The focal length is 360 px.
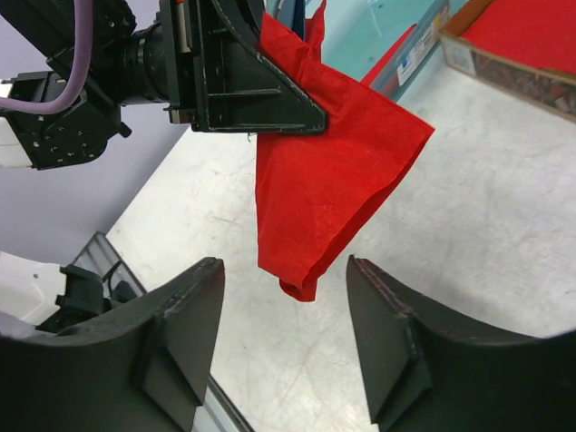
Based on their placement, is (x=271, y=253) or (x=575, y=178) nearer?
(x=271, y=253)

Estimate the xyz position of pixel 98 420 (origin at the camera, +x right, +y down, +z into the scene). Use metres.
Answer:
(-0.031, 0.033, 0.057)

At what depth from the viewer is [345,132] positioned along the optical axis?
211 millimetres

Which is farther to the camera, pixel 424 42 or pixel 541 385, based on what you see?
pixel 424 42

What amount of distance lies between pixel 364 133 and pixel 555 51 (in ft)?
1.087

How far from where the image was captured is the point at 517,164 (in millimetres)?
380

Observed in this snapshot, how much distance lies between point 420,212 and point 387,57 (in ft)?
0.858

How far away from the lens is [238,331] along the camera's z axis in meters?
0.465

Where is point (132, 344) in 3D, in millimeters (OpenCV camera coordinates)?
(-27, 23, 62)

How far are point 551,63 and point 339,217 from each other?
13.76 inches

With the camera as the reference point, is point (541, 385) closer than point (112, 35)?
Yes

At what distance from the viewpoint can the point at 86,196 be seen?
0.726m

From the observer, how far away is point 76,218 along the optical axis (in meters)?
0.732

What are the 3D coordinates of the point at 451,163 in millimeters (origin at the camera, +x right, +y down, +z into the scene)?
(193, -62, 421)

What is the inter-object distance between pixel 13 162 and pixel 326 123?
264 mm

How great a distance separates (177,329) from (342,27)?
690mm

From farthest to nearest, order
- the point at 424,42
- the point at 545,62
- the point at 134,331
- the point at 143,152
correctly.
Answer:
the point at 143,152
the point at 424,42
the point at 545,62
the point at 134,331

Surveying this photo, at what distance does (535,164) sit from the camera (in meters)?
0.371

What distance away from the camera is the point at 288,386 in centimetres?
39.7

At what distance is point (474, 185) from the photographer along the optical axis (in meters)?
0.394

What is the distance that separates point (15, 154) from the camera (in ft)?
0.944

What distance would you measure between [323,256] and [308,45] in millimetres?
124

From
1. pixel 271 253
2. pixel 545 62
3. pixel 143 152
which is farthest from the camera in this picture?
pixel 143 152
